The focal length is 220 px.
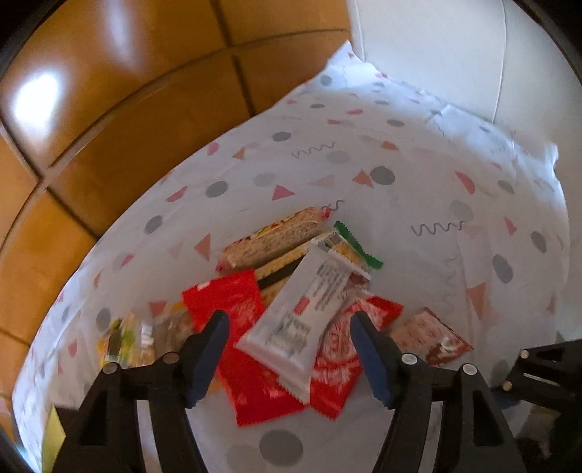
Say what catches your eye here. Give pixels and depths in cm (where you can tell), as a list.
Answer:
- green-edged packet [357, 246]: 17.4 cm
- brown-and-white packet [433, 335]: 11.0 cm
- white bar wrapper [309, 313]: 13.4 cm
- patterned white cloth [364, 182]: 23.2 cm
- white wall [455, 47]

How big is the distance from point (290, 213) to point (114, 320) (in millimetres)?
236

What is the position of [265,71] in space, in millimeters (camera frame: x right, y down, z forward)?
(-48, -364, 333)

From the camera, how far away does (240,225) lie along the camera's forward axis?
8.99 inches

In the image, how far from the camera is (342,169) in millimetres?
250

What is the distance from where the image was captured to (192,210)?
0.847 ft

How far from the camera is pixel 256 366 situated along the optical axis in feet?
0.430

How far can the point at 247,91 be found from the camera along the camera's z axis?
34.4 centimetres

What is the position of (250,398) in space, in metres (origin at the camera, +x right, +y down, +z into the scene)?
(-0.026, 0.095, 0.124)

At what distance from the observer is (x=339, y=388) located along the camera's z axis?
0.119 m

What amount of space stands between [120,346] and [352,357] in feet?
0.543

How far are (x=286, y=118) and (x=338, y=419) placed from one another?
16.89 inches

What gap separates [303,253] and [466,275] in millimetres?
148

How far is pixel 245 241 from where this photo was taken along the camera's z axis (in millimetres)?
184

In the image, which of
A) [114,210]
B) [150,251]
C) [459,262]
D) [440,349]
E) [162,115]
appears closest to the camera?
[440,349]

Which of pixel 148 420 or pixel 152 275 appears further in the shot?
pixel 152 275

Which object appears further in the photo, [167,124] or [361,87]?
[361,87]

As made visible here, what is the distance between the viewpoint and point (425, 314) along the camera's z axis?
0.412ft
